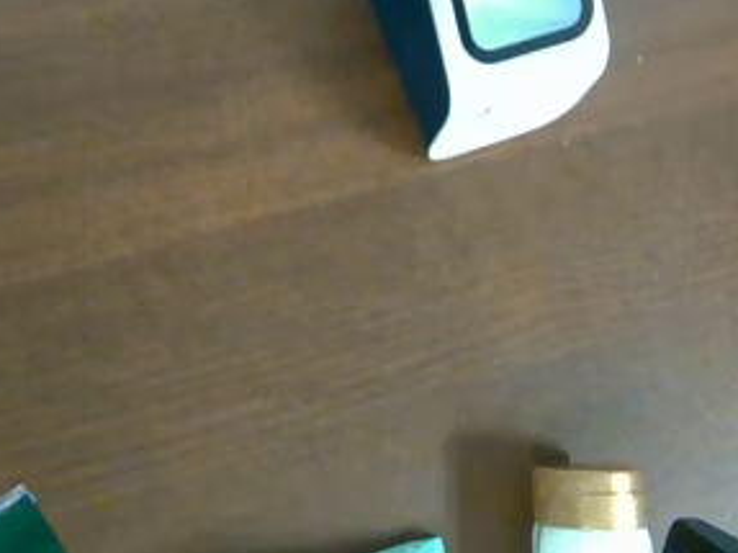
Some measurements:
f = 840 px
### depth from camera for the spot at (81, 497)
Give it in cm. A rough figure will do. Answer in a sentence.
In camera coordinates, the spot at (81, 497) has a depth of 35 centimetres.

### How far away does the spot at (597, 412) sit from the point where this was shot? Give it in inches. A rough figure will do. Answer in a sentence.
Looking through the camera, the spot at (597, 412) is about 17 inches away.

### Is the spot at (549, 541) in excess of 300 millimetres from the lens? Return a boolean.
True

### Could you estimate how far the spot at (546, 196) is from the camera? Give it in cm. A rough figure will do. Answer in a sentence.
The distance between the lens and the spot at (546, 196) is 46 centimetres.

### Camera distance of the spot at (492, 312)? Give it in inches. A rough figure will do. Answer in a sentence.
Measured from the camera, the spot at (492, 312) is 17 inches away.

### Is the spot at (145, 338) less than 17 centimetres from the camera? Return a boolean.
False

